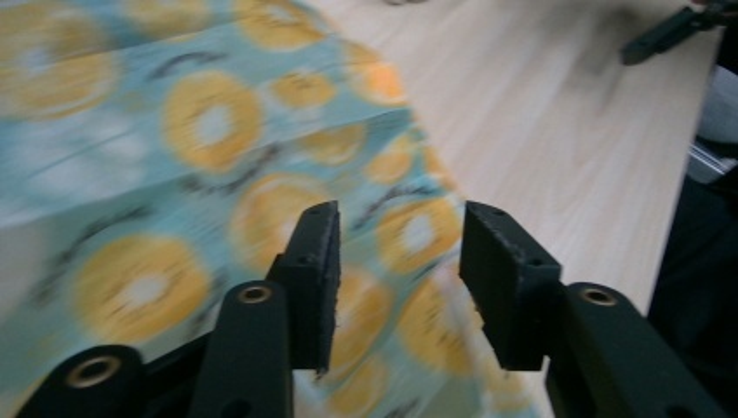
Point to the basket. I can't find the basket in this picture.
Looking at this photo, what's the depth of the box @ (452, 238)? I'd need a view that shows the box, and this one doesn't.
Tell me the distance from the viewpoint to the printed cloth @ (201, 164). The distance between the lens and the printed cloth @ (201, 164) is 17.8 cm.
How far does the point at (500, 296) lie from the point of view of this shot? The point at (500, 296) has a depth from the camera of 8.2 cm.
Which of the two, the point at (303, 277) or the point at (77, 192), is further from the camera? Between the point at (303, 277) and the point at (77, 192), the object deeper in the scene is the point at (77, 192).
